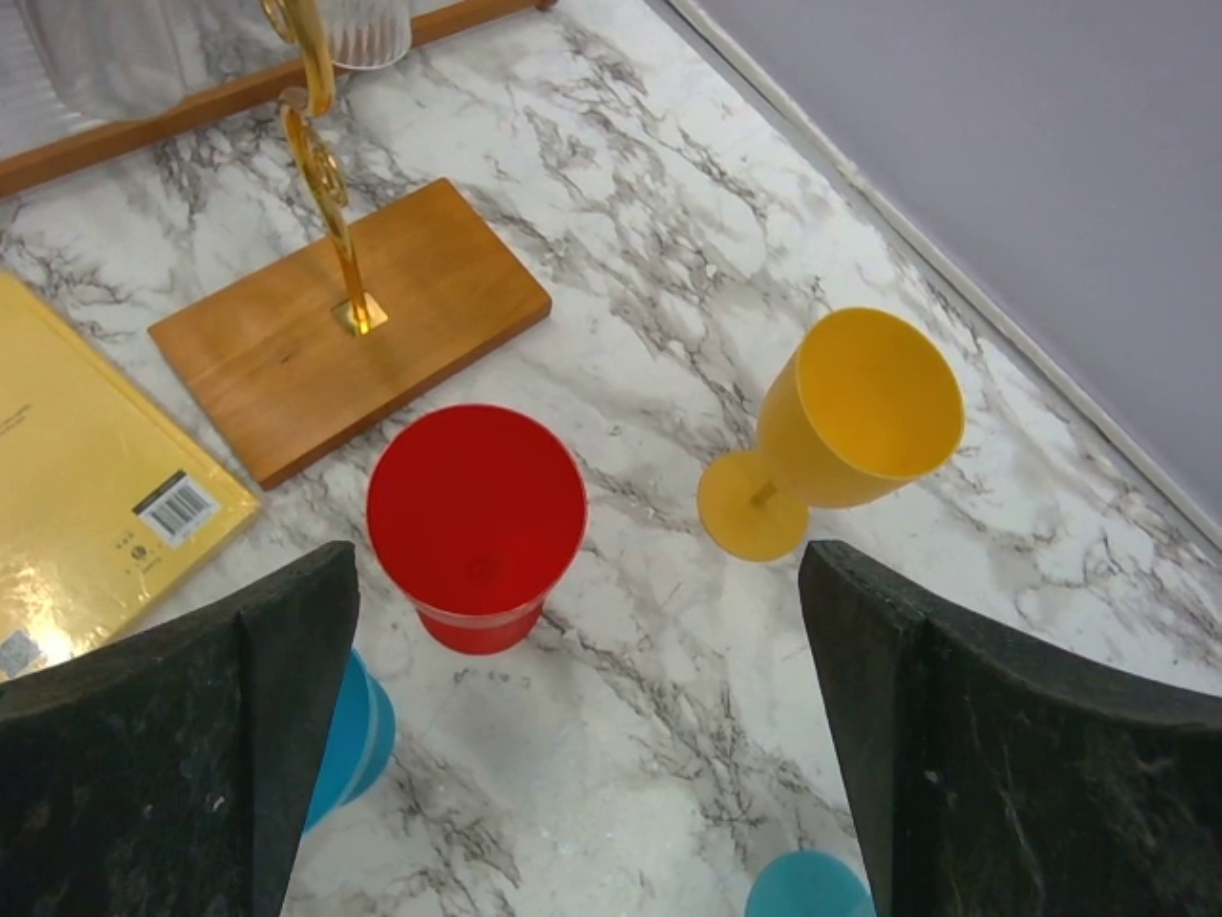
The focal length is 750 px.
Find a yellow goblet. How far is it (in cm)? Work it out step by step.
Location: (863, 409)
Opposite edges: (769, 388), (877, 496)
Size in the image = √((877 − 769)² + (496 − 388)²) = 153 px
Physical size ≈ 7.1 cm
Distance = focal length × physical size / size in the image = 750 × 7.1 / 153 = 34.8 cm
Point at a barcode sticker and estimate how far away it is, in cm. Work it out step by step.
Location: (176, 511)
Opposite edges: (158, 490), (197, 529)
Size in the image = √((197 − 158)² + (529 − 490)²) = 55 px
Physical size ≈ 3.1 cm
Distance = focal length × physical size / size in the image = 750 × 3.1 / 55 = 42.3 cm
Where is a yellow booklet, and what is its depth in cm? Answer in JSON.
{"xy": [117, 505], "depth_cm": 40.2}
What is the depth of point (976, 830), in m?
0.08
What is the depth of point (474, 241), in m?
0.50
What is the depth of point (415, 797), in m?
0.39
